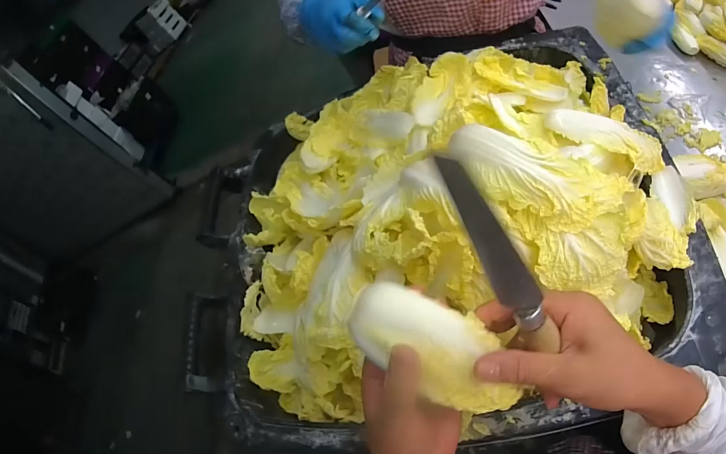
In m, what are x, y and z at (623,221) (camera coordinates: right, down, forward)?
(0.213, -0.010, 0.279)

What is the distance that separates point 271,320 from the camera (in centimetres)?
53.5

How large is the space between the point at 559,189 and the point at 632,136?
161 mm

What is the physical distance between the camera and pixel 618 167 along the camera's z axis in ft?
1.232

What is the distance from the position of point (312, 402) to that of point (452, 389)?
251 millimetres

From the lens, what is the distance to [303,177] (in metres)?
0.557

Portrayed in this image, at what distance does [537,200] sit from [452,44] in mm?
465

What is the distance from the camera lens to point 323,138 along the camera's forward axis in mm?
573

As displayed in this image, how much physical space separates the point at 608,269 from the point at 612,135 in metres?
0.157

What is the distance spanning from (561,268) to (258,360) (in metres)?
0.403

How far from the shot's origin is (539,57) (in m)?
0.535

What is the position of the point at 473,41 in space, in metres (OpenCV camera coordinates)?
(0.180, -0.329, 0.627)

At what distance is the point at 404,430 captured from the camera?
229 mm

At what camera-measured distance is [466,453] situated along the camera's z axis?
1093 mm

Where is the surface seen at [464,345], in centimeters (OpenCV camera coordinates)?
(6.1, 7.1, 22.9)

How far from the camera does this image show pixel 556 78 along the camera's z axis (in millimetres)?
449

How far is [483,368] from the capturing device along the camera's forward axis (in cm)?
21.6

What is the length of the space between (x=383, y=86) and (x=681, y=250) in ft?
1.465
